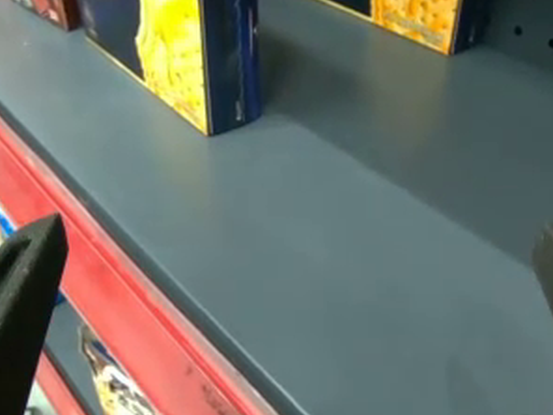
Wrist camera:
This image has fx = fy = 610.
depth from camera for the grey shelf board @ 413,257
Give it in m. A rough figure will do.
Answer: Around 0.29 m.
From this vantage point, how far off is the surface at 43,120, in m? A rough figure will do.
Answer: Estimated at 0.38 m.
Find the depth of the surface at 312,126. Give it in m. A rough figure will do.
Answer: Its depth is about 0.37 m.
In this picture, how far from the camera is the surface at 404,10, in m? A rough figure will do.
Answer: It's about 0.46 m away.
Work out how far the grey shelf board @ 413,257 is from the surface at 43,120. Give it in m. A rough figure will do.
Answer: I get 0.24 m.
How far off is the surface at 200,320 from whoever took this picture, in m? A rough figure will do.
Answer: It's about 0.27 m away.
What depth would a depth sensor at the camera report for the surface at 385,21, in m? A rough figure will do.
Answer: 0.47 m.
